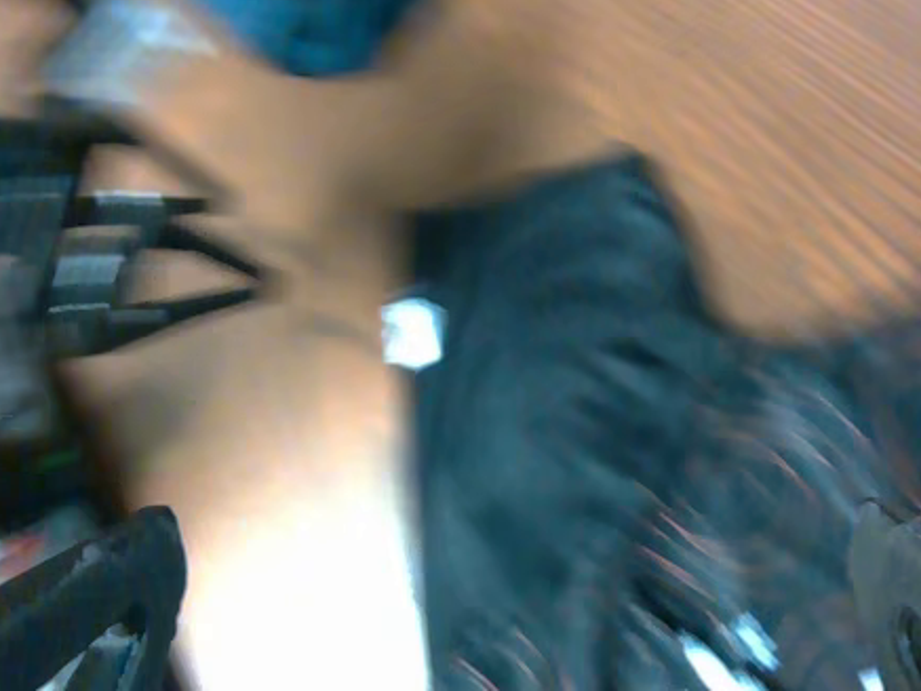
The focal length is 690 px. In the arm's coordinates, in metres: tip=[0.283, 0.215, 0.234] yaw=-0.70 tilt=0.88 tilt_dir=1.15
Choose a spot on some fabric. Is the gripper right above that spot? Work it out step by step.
Fabric: pixel (658, 451)
Where the gripper would land: (688, 590)
Gap right in the picture ≈ -0.009 m
Gap up in the picture ≈ 0.063 m
Picture right, in the arm's axes = (cos(yaw), sin(yaw)) = (cos(-0.70), sin(-0.70)) = (0.765, -0.644)
Picture up, in the arm's axes = (-sin(yaw), cos(yaw)) = (0.644, 0.765)
Move = gap right × picture right + gap up × picture up = -0.009 × (0.765, -0.644) + 0.063 × (0.644, 0.765) = (0.034, 0.054) m
New position = tip + move = (0.283, 0.215) + (0.034, 0.054) = (0.317, 0.269) m
Distance to move = √(0.034² + 0.054²) = 0.064 m
Lined up (within 0.02 m)? 0.064 ≥ 0.02, so no
